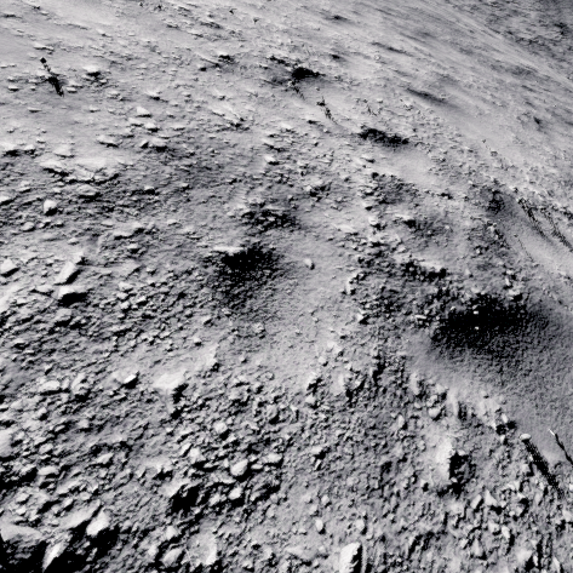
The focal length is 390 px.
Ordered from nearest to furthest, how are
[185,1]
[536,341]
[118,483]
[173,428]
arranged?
[118,483] → [173,428] → [536,341] → [185,1]

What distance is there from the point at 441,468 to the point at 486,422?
1.25 feet

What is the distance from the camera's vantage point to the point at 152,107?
7.11 feet

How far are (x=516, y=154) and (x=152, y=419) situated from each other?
5624 mm

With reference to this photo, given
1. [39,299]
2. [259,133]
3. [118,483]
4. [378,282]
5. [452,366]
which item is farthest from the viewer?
[259,133]

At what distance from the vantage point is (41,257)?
1314 mm

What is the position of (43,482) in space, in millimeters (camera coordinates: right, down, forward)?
(-598, 481, 938)

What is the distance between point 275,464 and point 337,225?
1337 mm

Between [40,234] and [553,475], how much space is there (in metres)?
2.24

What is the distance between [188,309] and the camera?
1.42 metres

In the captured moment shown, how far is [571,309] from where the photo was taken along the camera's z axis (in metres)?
2.68

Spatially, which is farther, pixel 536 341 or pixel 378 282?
pixel 536 341

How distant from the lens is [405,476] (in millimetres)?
1355

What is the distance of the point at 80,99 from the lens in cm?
195

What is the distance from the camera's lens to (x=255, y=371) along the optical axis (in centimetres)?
137

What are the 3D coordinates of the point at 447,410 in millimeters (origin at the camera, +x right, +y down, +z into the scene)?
(665, 512, 1626)

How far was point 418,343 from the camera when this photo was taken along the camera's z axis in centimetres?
180

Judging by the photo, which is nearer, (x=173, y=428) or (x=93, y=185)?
(x=173, y=428)

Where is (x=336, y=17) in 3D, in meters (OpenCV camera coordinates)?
(0.85, -4.64, 6.69)

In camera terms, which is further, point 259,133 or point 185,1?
point 185,1

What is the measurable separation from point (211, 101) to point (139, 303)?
1718 millimetres

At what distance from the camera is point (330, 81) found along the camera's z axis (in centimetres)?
386

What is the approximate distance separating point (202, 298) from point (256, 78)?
93.8 inches
